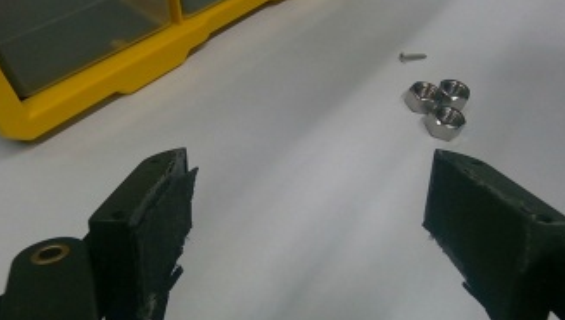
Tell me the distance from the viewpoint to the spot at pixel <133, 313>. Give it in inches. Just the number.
2.8
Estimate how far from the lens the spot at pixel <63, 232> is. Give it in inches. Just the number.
7.5
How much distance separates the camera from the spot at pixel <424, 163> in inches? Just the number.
9.3
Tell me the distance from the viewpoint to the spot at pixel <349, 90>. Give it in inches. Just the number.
10.9
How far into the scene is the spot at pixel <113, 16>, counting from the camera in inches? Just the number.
9.1
